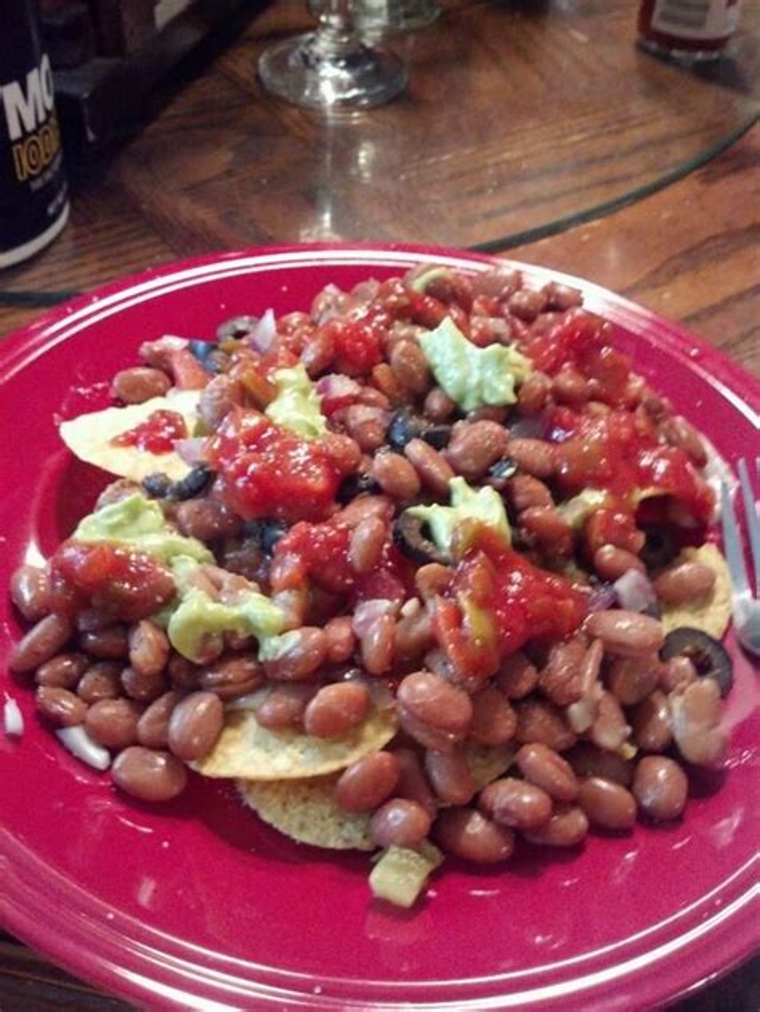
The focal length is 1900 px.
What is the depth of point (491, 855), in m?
0.449
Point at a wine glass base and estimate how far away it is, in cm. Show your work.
Pixel: (331, 74)
Opposite edges: (258, 68), (406, 80)
Span in pixels = sqrt((406 - 258)^2 + (80 - 68)^2) = 148 px
True span: about 6.2 cm
Depth = focal length * true span / span in pixels = 1900 * 6.2 / 148 = 79.6 cm
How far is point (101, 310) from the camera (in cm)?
57.3
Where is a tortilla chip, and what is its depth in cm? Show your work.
Pixel: (291, 749)
Opposite edges: (191, 764), (393, 735)
Span in pixels = sqrt((393 - 191)^2 + (764 - 735)^2) = 204 px
True span: about 5.0 cm
Depth = focal length * true span / span in pixels = 1900 * 5.0 / 204 = 46.6 cm
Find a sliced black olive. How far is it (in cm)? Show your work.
Pixel: (701, 655)
Opposite edges: (669, 632), (733, 679)
Span in pixels = sqrt((733 - 669)^2 + (679 - 632)^2) = 79 px
True span: about 2.0 cm
Depth = focal length * true span / span in pixels = 1900 * 2.0 / 79 = 48.1 cm
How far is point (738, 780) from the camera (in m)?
0.464
